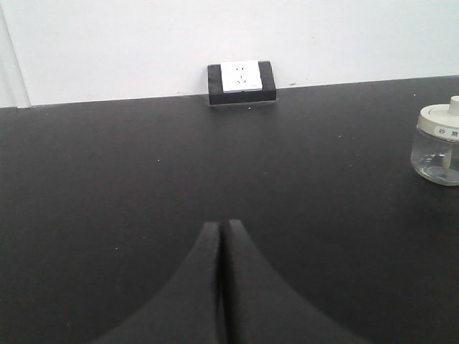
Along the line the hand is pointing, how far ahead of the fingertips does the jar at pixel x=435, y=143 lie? 275 millimeters
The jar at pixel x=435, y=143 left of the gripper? nope
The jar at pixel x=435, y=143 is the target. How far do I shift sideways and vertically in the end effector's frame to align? right by 248 millimeters; down by 63 millimeters
